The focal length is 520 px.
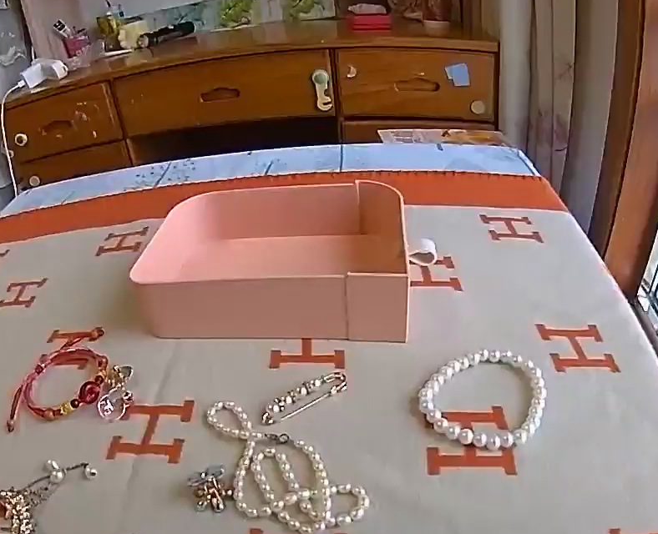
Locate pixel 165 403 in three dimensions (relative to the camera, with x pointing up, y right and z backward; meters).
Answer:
(-0.078, -0.096, -0.282)

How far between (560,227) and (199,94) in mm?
881

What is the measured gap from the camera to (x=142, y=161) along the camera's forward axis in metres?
1.208

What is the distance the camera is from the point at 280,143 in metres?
1.171

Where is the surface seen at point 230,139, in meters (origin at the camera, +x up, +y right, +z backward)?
(0.311, -0.223, -1.182)

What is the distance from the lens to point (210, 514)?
0.716 feet

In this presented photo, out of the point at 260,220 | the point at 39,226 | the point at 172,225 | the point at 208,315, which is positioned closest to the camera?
the point at 208,315

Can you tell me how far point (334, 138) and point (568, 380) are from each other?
3.090 ft

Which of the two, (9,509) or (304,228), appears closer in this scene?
(9,509)

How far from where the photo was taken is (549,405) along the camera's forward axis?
26.3 cm

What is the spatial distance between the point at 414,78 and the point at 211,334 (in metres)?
0.872

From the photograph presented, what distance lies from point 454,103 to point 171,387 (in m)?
0.943

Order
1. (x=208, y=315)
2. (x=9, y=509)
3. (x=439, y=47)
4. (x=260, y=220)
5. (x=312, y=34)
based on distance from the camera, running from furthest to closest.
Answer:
(x=312, y=34) → (x=439, y=47) → (x=260, y=220) → (x=208, y=315) → (x=9, y=509)

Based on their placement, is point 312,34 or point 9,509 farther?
point 312,34

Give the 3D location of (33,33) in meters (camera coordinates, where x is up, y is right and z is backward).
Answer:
(0.752, -0.815, -1.221)

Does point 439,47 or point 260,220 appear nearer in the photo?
point 260,220

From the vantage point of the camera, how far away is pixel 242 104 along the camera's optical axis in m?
1.088

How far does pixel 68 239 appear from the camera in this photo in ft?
1.583

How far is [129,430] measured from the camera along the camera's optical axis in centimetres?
26.5

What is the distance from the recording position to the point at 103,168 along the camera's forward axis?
1.182m

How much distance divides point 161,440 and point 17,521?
96 mm

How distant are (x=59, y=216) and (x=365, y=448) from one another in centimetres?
46.5

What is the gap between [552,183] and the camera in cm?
107.6
